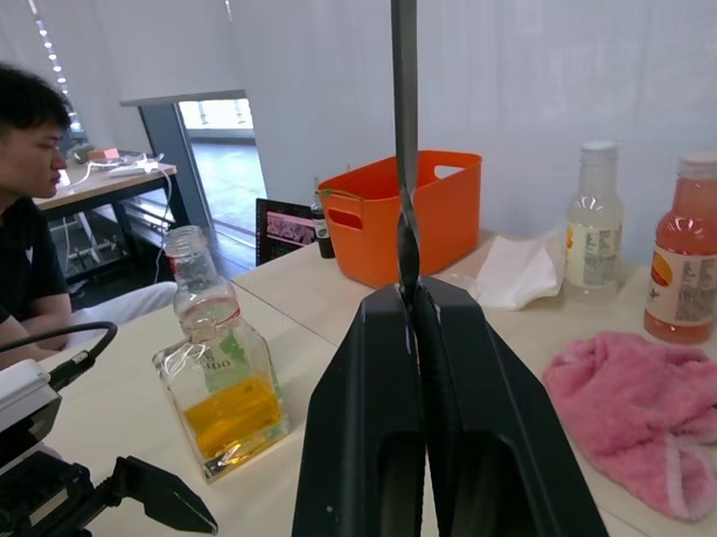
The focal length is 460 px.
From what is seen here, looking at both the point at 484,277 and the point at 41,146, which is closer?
the point at 484,277

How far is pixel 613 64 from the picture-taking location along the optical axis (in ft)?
2.255

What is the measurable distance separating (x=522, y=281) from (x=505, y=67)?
44.4 centimetres

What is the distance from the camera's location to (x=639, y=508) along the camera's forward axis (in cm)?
32.4

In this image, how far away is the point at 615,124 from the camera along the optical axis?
2.343 feet

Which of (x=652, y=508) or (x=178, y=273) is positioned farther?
(x=178, y=273)

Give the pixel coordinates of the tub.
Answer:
[450,224]

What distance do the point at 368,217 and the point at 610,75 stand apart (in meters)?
0.450

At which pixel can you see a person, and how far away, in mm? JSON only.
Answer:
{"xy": [26, 218], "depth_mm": 1036}

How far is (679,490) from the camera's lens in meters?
0.316

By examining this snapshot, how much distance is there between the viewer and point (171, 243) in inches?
16.48

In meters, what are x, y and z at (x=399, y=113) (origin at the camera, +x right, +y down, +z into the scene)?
(0.008, -0.029, 0.085)

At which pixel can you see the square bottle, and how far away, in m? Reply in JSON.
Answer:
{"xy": [224, 388], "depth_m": 0.388}

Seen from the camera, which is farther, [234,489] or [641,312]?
[641,312]

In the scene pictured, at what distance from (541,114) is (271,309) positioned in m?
0.572

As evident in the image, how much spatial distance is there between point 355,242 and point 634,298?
14.36 inches

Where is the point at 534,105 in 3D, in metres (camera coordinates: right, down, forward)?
(0.310, -0.288, 0.804)

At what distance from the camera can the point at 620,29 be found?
0.665 m

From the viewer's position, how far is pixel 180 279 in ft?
1.424

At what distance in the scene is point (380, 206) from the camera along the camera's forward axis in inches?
23.60
